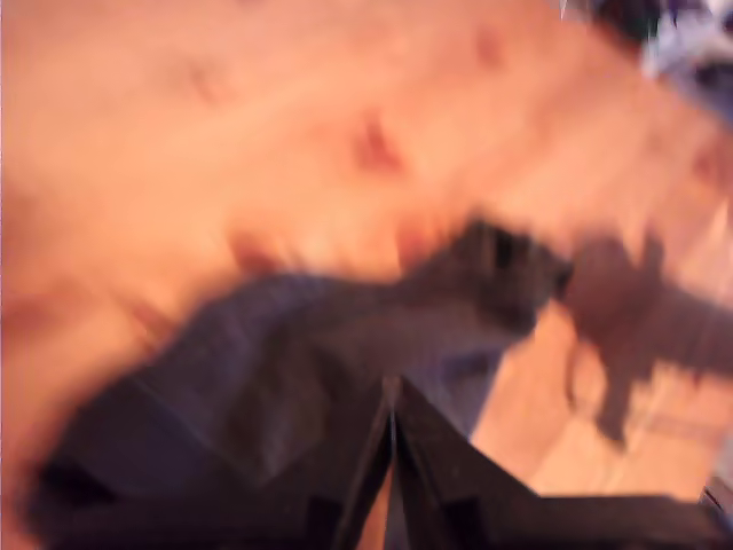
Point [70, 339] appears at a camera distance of 0.276 m.
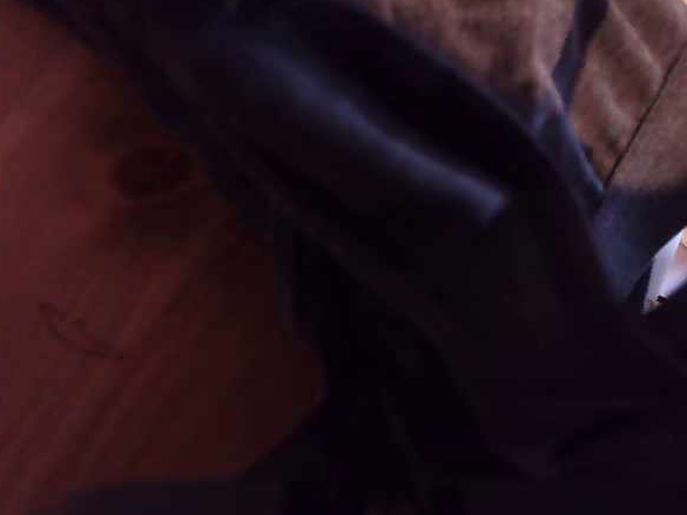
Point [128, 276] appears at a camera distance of 0.115 m.
